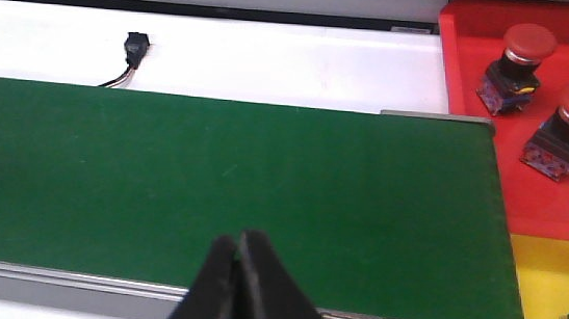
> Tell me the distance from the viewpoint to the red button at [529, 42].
0.395 meters
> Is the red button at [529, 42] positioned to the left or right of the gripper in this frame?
right
